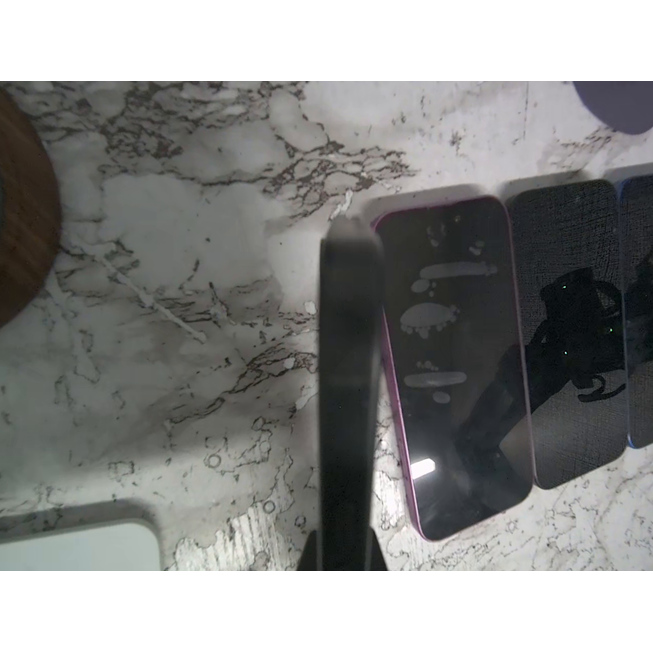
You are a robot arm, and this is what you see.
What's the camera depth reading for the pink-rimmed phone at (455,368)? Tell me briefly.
The camera is 0.158 m from the pink-rimmed phone at (455,368).
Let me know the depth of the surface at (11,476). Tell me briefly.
The camera is 0.118 m from the surface at (11,476).
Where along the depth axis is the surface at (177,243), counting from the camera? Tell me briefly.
Close to 0.132 m.
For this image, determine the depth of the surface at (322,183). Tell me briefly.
The depth is 0.148 m.
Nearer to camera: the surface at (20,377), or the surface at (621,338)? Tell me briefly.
The surface at (20,377).
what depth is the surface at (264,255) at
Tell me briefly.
I'd estimate 0.142 m.
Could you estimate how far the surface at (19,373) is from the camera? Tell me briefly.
That's 0.118 m.
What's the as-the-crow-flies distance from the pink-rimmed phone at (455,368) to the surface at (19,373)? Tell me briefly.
Looks like 0.171 m.
